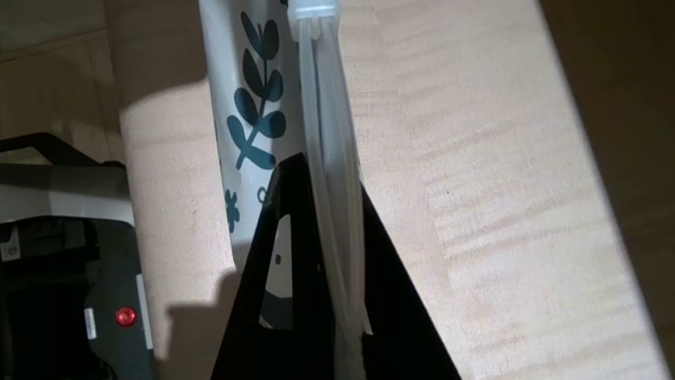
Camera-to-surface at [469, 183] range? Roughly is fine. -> Roughly 9 inches.
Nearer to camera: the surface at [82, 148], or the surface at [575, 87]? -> The surface at [575, 87].
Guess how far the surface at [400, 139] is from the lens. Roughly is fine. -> Roughly 9 inches.
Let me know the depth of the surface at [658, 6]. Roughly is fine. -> Roughly 11 inches.
